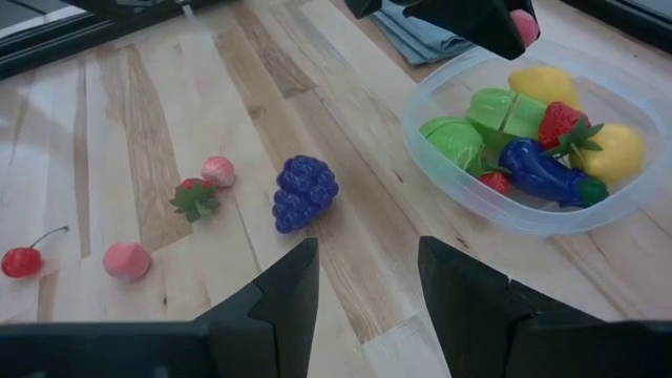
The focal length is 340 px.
Question: If this picture were projected onto a screen, which side would the small red toy strawberry @ <194, 201> be on for the audience in front: left or right?
Answer: left

Question: To slide the small red toy strawberry @ <194, 201> away from the centre of the photo, which side of it should you push on, left or right?
Answer: right

